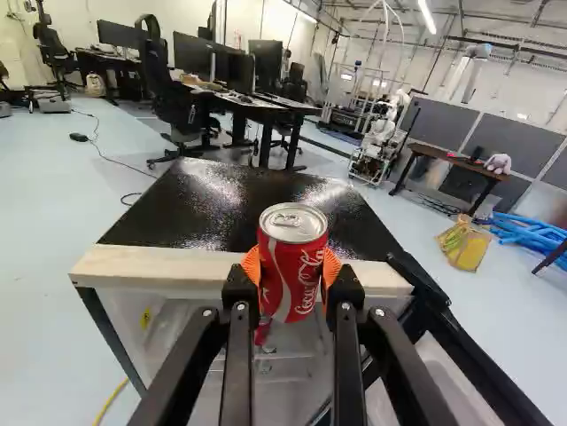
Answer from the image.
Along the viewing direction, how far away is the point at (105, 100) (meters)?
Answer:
3.95
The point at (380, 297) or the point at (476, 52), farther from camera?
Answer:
point at (476, 52)
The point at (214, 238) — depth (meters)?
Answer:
0.33
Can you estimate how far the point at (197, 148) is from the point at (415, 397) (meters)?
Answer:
2.97
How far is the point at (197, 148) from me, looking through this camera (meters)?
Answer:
2.61
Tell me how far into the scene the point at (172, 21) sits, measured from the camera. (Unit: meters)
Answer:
4.50
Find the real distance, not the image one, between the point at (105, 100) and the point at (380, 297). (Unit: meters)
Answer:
5.72
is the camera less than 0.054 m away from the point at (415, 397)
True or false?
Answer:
false
